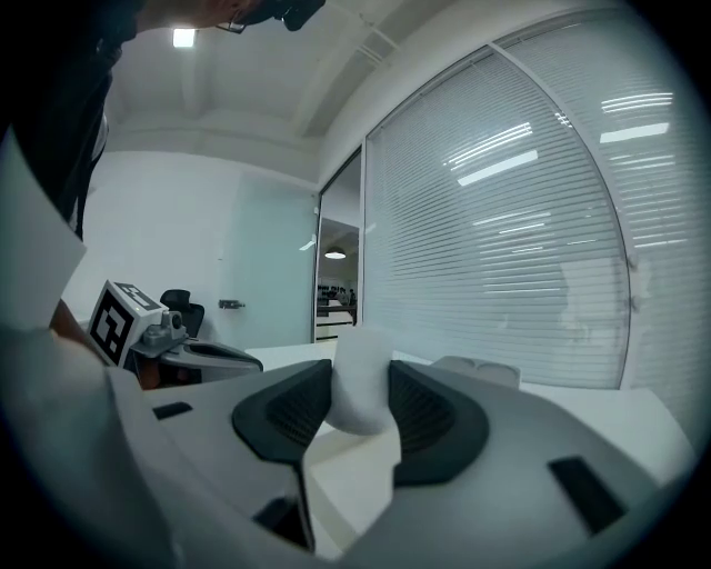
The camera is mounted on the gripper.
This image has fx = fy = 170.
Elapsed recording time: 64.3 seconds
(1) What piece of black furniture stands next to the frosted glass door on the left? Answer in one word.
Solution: Chair
(2) Q: distance between point <339, 287> and the spot at pixel <477, 370>? (Unit: meters)
Solution: The segment joining point <339, 287> and the spot at pixel <477, 370> has a length of 2.22 m.
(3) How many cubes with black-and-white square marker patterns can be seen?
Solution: There is one cube with marker patterns.
(4) Work out how far the spot at pixel <477, 370> is from the camera's viewpoint. (Unit: meters)
Solution: The distance between the lens and the spot at pixel <477, 370> is 0.30 m.
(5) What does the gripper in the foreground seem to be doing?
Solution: Holding a white object
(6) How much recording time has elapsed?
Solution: The elapsed recording time is 64.3 seconds.
(7) depth from camera for point <424, 173>
(Unit: meters)
Solution: Looking through the camera, point <424, 173> is about 0.67 m away.
